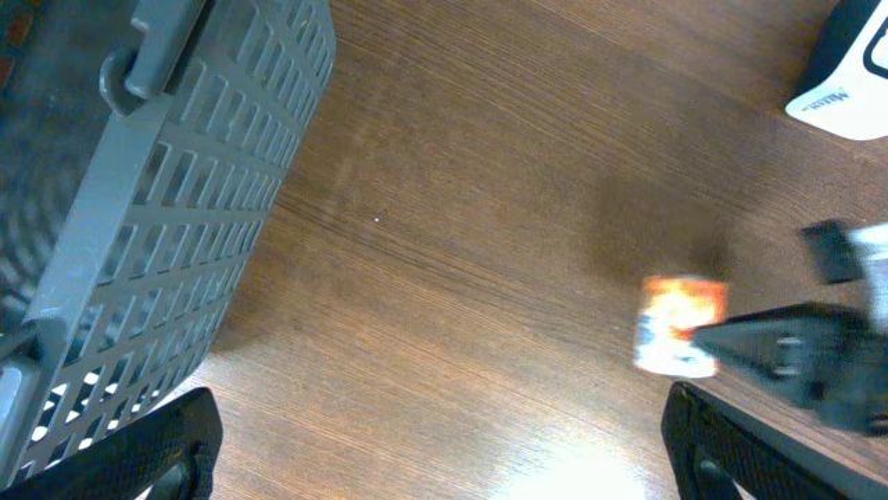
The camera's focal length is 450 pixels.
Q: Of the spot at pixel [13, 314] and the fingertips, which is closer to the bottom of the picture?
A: The fingertips are closer to the bottom edge than the spot at pixel [13, 314].
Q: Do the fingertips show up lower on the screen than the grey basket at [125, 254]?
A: Yes.
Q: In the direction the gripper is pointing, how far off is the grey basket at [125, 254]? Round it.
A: About 4 in along the axis.
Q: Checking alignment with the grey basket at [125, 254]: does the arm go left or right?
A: Looks like left.
